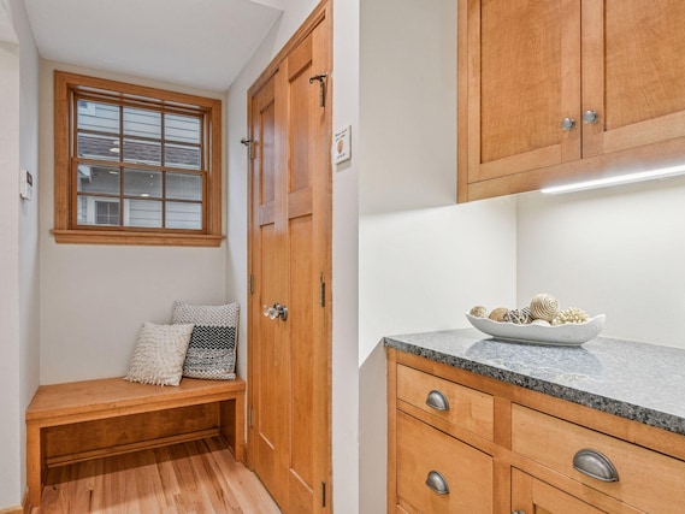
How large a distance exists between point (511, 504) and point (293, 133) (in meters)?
1.64

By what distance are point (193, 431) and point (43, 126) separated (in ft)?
7.01

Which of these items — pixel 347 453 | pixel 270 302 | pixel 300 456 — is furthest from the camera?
pixel 270 302

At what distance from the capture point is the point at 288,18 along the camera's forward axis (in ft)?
6.91

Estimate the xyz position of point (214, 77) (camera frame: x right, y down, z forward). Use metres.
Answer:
(-0.83, -1.17, 2.91)

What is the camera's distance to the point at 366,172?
1.44 metres

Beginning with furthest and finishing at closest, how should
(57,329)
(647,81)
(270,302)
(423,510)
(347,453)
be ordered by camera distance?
(57,329)
(270,302)
(347,453)
(423,510)
(647,81)

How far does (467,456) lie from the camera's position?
1.12 meters

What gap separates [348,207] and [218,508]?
1.67 meters

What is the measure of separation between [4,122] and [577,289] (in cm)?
246

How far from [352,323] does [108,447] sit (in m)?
2.22

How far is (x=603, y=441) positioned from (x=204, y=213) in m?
2.90

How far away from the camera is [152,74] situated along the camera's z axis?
113 inches

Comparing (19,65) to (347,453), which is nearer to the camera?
(347,453)

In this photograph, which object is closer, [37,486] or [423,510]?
[423,510]

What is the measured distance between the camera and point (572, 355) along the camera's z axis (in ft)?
3.81

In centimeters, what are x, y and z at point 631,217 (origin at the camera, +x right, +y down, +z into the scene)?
(89, -12, 136)

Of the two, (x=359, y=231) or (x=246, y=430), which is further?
(x=246, y=430)

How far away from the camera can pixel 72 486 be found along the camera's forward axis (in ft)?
7.94

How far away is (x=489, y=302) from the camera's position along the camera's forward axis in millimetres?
1677

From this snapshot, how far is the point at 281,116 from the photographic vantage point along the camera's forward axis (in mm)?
2136

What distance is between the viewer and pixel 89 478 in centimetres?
251

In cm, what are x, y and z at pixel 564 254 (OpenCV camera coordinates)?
(78, -1, 156)
